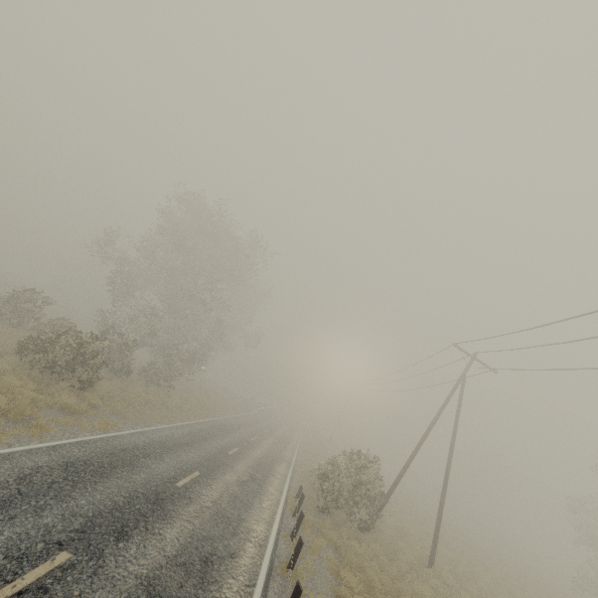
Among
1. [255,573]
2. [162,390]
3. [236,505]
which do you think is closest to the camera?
[255,573]

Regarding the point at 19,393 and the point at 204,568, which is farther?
the point at 19,393

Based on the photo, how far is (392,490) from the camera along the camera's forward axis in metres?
17.7

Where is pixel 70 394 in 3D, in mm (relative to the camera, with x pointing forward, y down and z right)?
(14637, 4389, -10442)

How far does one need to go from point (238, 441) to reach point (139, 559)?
52.5ft

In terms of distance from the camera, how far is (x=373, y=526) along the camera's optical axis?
1675cm

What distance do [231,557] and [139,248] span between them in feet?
78.8

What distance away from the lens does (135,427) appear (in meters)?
15.3

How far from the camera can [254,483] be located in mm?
15336

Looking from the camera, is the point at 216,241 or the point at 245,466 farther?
the point at 216,241

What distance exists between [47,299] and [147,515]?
20.9 meters

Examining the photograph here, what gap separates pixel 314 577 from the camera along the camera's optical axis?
33.4 feet

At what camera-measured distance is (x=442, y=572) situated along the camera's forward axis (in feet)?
51.9

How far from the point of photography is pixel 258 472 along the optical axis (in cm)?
1741

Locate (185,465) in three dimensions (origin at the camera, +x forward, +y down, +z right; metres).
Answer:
(13.00, 6.77, -4.61)

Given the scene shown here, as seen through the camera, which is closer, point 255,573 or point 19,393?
point 255,573

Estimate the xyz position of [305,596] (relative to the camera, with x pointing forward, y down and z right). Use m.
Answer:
(8.94, 8.32, 0.18)

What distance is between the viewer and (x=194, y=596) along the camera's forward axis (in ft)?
21.5

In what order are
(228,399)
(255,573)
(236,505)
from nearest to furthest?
(255,573)
(236,505)
(228,399)

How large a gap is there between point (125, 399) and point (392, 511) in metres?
21.5

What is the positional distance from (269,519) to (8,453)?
8.78 meters
